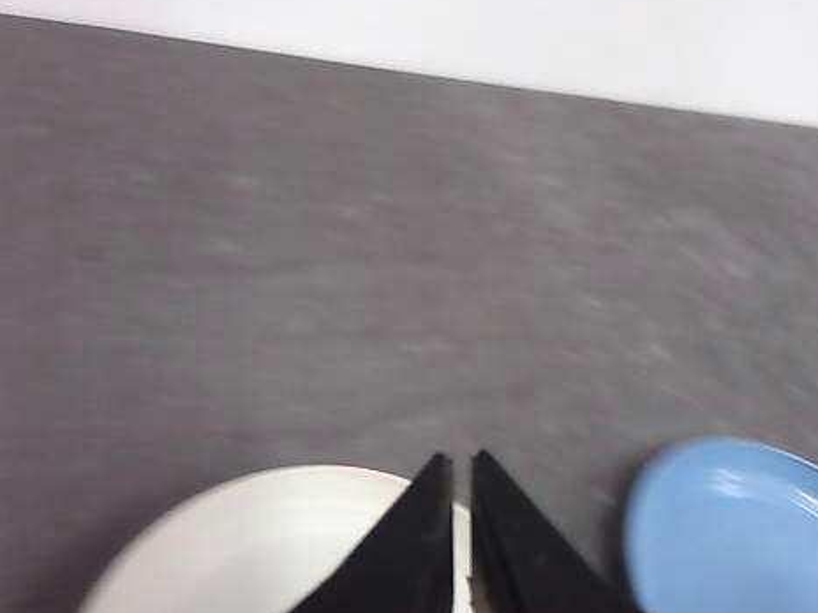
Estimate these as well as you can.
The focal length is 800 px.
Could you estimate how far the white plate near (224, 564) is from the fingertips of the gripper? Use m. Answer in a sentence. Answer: Right now, the white plate near (224, 564) is 0.270 m from the gripper tips.
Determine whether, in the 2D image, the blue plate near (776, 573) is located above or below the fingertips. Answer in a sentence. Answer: In the 2D image, the blue plate near (776, 573) is below the fingertips.
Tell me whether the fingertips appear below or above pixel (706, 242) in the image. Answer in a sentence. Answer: The fingertips appear below pixel (706, 242) in the image.
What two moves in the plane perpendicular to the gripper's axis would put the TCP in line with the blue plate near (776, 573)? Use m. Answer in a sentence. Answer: It's 0.172 m to the right and 0.234 m down in the gripper's frame.
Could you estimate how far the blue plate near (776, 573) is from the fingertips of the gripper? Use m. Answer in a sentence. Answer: Right now, the blue plate near (776, 573) is 0.387 m from the gripper tips.
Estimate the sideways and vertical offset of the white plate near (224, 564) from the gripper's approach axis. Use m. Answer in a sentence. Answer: The gripper should go 0.106 m to the left and 0.169 m down.
